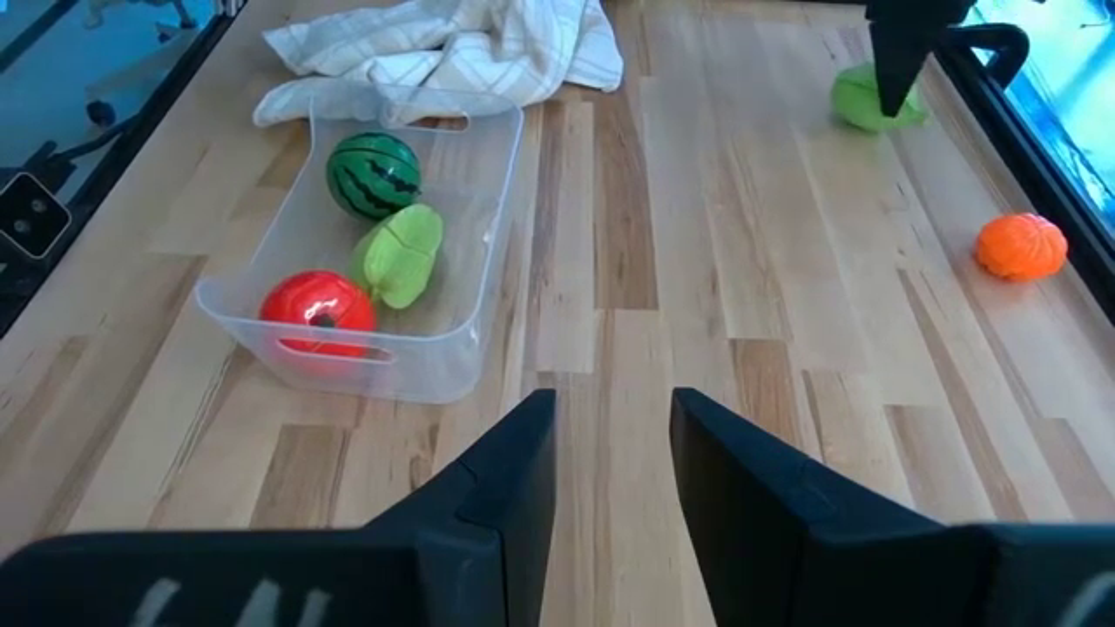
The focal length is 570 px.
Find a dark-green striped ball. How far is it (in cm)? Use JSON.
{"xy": [373, 173], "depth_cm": 36.1}
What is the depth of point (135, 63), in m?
0.49
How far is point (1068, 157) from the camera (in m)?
0.47
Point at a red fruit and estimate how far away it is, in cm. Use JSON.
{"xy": [316, 298], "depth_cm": 30.0}
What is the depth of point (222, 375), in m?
0.33
